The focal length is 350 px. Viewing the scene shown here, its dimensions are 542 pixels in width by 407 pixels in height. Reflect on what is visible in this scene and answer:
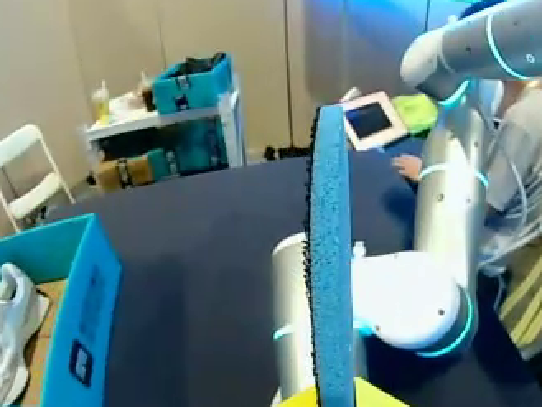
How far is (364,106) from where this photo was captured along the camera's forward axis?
1.334m

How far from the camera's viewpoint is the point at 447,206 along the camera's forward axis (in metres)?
0.389

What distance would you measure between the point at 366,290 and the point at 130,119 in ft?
5.068

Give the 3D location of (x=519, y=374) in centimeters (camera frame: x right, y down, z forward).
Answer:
(35.2, 24.5, 36.3)

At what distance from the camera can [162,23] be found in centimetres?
196.1

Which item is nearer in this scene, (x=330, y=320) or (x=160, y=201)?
(x=330, y=320)

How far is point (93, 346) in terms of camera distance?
46.0 centimetres

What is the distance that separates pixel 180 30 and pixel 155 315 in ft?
6.422

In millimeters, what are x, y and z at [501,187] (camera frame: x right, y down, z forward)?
(593, -59, 766)

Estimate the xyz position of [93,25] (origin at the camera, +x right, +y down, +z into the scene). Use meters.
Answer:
(-1.280, -1.234, 1.954)

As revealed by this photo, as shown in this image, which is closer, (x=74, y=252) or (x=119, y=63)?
(x=74, y=252)

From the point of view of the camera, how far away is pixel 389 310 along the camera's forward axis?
12.16 inches

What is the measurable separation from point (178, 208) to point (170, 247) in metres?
0.135

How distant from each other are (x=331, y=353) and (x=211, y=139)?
5.627 feet

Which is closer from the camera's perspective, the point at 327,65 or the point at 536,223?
the point at 536,223

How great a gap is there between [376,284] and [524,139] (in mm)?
667

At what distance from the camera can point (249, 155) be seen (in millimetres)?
2402

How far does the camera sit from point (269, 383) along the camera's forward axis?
1.433 ft

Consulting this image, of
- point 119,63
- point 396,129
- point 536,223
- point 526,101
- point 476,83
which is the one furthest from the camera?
point 119,63

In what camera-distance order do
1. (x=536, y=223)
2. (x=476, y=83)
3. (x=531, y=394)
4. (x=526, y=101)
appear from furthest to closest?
1. (x=536, y=223)
2. (x=526, y=101)
3. (x=476, y=83)
4. (x=531, y=394)

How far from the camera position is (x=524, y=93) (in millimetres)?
717

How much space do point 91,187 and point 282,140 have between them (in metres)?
1.602

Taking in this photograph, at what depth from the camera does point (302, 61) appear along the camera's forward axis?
1962 mm
